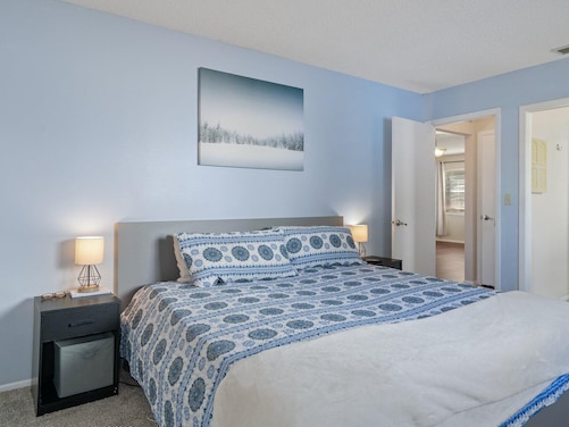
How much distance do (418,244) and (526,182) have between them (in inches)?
49.0

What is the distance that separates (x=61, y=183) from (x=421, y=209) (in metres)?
3.57

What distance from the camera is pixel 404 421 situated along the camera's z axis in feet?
3.73

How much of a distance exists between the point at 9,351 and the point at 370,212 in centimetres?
330

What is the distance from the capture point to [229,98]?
327 cm

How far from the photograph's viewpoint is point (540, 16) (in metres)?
2.73

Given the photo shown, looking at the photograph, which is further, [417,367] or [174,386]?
[174,386]

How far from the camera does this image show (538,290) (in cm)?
417

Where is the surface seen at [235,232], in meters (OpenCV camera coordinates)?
(-0.39, 0.15, 3.20)

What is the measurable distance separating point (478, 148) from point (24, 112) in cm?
531

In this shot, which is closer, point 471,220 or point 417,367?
point 417,367

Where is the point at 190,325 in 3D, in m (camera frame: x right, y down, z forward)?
(-0.43, 0.51, 1.81)

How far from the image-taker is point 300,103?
3.68 m

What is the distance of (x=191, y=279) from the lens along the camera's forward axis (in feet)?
9.05

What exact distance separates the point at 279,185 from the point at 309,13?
56.9 inches

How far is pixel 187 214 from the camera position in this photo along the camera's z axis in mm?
3117

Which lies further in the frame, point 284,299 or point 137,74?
point 137,74

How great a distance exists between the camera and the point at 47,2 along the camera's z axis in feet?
8.49

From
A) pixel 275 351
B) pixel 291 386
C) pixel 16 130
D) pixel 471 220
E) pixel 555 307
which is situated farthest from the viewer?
pixel 471 220

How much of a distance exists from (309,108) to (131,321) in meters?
2.43

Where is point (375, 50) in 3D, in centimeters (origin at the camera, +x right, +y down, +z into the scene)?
(79, -142, 340)

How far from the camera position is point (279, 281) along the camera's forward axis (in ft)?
8.97

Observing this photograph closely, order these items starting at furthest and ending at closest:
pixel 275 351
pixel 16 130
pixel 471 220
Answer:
pixel 471 220 > pixel 16 130 > pixel 275 351
